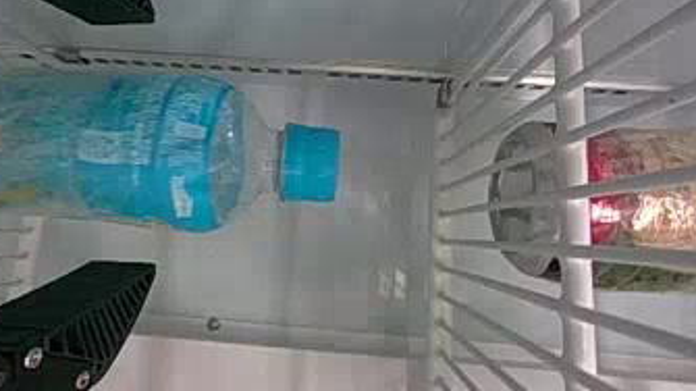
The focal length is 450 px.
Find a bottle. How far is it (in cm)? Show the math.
Pixel: (146, 148)
Edge pixels: (134, 221), (143, 76)
Span in pixels = √((143 − 134)² + (221 − 76)²) = 145 px
True span ≈ 5.4 cm
Depth = focal length × true span ÷ span in pixels = 450 × 5.4 ÷ 145 = 16.8 cm
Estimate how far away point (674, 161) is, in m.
0.159
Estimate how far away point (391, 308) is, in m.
0.325
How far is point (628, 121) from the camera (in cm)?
11.2
